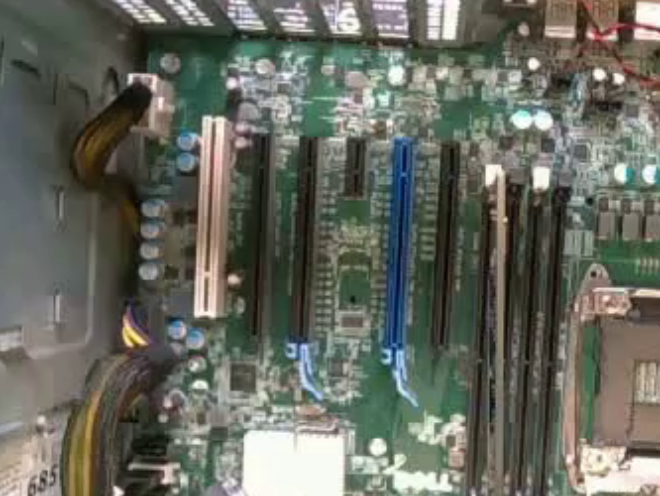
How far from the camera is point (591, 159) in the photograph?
13.18 inches

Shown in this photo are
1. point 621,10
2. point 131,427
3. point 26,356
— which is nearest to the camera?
point 26,356

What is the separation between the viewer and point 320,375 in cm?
34.7

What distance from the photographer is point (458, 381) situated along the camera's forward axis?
33.9cm

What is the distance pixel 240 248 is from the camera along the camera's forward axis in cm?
35.0

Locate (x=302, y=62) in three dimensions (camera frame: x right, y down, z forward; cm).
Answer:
(-1.1, -8.1, 35.2)

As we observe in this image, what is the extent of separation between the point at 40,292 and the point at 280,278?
0.100 m

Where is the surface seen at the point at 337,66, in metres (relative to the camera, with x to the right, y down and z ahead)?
(0.004, -0.079, 0.350)

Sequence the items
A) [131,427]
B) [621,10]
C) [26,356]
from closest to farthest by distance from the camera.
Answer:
[26,356] < [621,10] < [131,427]

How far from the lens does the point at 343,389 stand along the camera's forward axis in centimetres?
34.5

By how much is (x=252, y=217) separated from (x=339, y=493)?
0.412 feet

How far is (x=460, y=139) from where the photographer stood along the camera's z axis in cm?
34.2

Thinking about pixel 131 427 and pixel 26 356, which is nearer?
pixel 26 356

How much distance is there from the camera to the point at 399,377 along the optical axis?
329 mm

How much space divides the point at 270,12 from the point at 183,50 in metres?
0.052

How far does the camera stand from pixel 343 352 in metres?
0.346

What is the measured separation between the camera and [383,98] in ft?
1.137

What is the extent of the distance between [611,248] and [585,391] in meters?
0.064

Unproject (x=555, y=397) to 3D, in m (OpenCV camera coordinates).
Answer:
(0.100, 0.066, 0.333)

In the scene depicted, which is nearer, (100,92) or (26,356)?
(26,356)

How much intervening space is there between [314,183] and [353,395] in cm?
9.4

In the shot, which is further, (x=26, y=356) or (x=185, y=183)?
(x=185, y=183)
